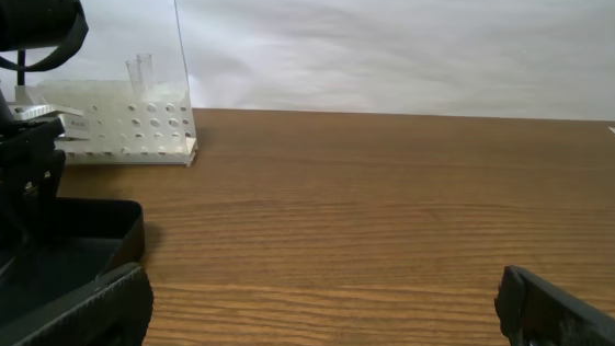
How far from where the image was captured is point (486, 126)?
1.923 ft

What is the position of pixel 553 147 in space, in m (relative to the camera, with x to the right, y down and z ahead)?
(0.375, -0.039, 0.529)

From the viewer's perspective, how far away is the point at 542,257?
13.18 inches

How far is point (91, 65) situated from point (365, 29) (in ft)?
1.47

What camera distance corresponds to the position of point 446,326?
0.27 meters

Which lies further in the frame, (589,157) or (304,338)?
(589,157)

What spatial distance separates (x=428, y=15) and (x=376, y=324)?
1.531 feet

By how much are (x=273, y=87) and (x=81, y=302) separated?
22.10 inches

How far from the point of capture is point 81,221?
343mm

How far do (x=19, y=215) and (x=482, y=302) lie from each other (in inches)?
15.01

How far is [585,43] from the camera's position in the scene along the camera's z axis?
1.819 feet

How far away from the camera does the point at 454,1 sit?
53.0 cm

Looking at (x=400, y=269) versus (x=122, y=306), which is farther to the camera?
(x=400, y=269)

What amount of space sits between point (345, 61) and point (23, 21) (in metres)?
0.42

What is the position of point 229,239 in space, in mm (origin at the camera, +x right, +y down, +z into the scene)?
(-75, 65, 354)

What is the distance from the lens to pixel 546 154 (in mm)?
509

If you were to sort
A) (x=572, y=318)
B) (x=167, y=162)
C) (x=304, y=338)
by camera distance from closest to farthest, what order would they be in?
(x=572, y=318) < (x=304, y=338) < (x=167, y=162)

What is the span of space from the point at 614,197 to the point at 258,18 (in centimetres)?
54.2

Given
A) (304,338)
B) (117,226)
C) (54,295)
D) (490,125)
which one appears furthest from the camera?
(490,125)

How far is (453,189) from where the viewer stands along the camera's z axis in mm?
430

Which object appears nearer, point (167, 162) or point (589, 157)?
point (167, 162)

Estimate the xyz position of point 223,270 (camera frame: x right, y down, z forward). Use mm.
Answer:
(-74, 87, 319)

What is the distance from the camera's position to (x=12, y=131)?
28.5 centimetres
